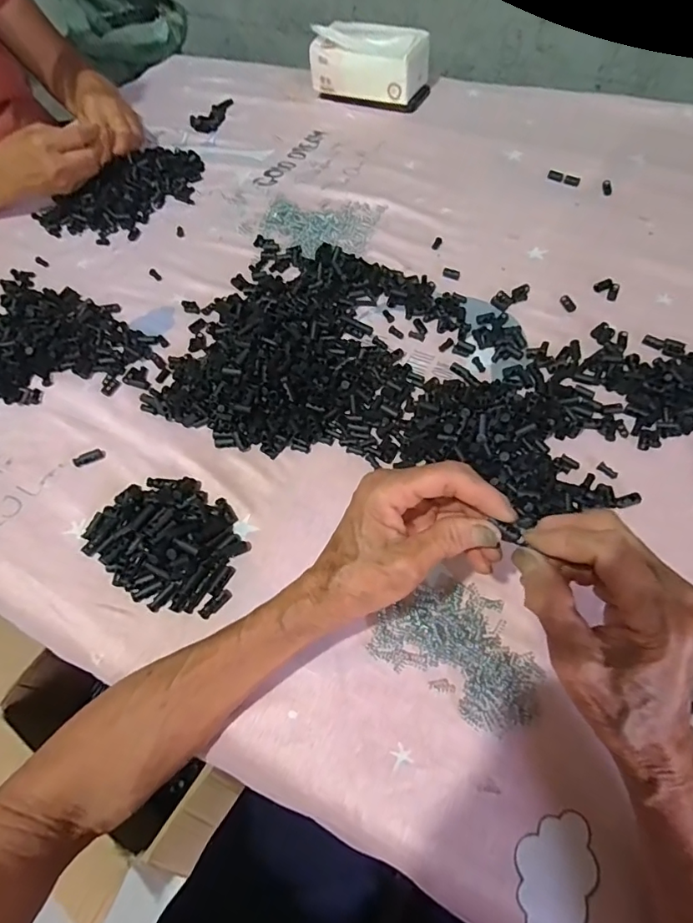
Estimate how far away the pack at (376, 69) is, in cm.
76.5
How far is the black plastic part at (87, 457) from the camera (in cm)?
44.6
